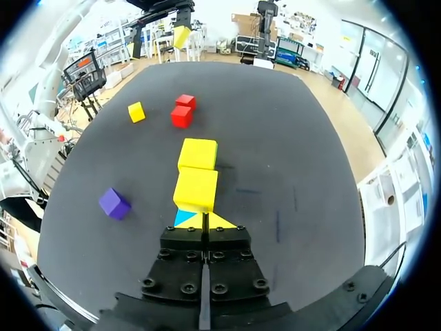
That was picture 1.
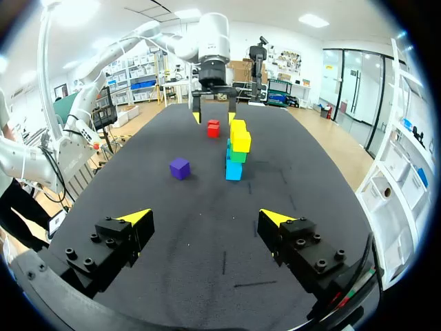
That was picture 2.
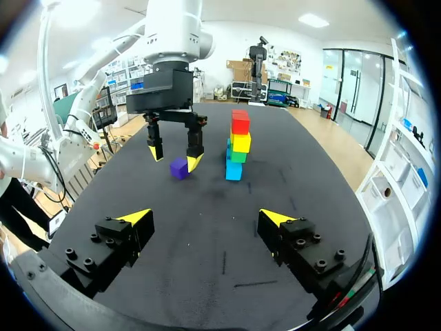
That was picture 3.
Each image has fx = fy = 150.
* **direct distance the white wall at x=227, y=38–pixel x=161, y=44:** 177.8 in
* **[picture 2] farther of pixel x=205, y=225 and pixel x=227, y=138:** pixel x=227, y=138
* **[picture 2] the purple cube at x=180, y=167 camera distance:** 11.1 in
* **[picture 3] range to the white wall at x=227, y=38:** 122.3 in
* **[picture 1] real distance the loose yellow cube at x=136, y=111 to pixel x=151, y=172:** 6.0 in
